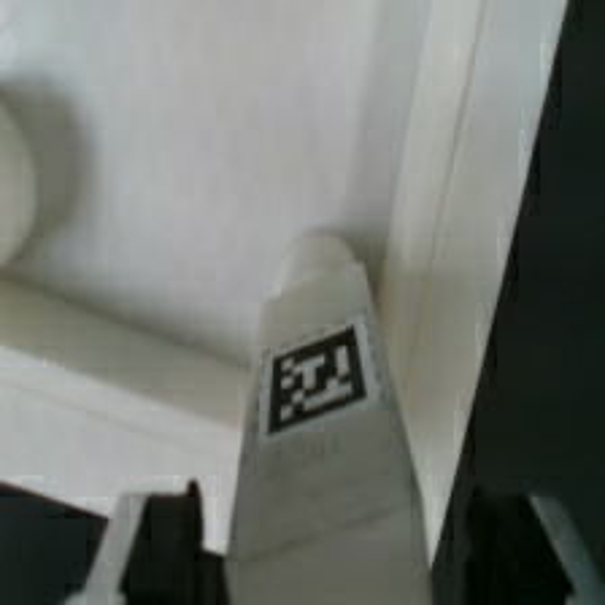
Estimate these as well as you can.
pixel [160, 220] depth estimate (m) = 0.15
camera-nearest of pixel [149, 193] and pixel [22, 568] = pixel [149, 193]
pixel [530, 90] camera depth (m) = 0.12
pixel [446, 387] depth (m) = 0.13
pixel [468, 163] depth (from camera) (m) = 0.12
